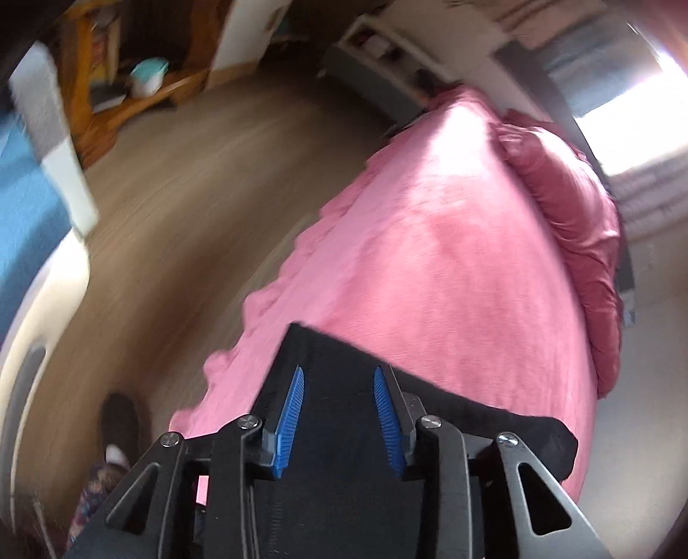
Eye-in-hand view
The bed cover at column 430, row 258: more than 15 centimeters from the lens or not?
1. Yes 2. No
1. Yes
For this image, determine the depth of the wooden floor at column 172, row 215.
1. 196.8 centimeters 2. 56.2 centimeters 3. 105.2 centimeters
2. 56.2 centimeters
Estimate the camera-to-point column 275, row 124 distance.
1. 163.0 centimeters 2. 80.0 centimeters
2. 80.0 centimeters
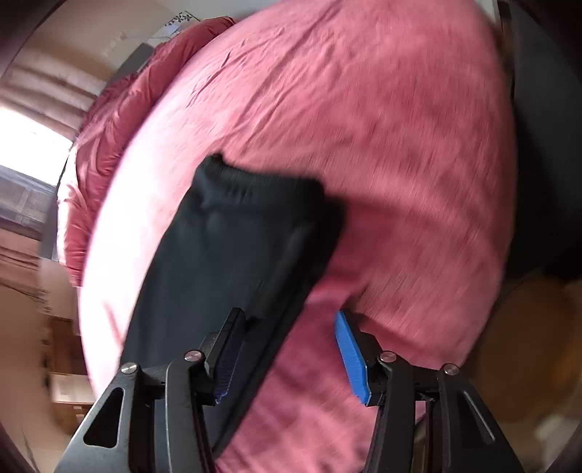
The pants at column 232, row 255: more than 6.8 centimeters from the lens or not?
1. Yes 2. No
1. Yes
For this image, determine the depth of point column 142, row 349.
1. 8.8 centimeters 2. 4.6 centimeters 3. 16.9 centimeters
3. 16.9 centimeters
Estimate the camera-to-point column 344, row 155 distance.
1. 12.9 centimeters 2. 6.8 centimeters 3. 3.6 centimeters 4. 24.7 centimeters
1. 12.9 centimeters
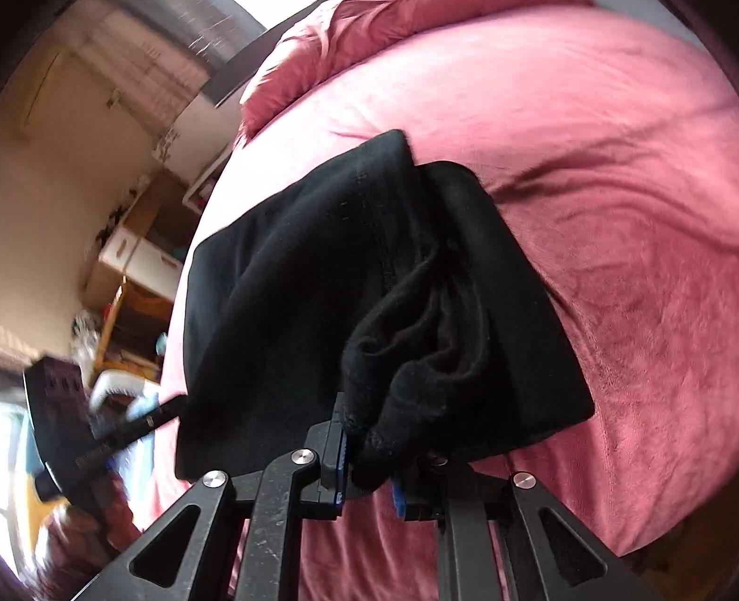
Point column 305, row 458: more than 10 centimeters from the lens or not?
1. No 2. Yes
1. No
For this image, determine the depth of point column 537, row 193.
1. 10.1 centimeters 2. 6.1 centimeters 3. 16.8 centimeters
3. 16.8 centimeters
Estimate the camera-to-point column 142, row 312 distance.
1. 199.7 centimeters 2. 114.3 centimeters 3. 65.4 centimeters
2. 114.3 centimeters
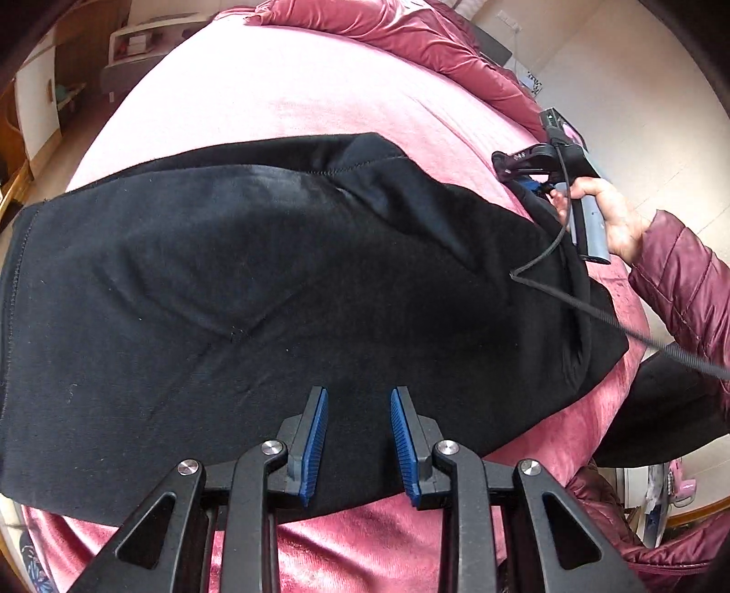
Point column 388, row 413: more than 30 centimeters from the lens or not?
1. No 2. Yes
1. No
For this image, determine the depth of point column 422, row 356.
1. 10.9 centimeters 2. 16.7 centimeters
2. 16.7 centimeters
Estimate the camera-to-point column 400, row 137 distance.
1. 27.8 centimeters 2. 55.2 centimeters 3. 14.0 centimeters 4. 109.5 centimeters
1. 27.8 centimeters
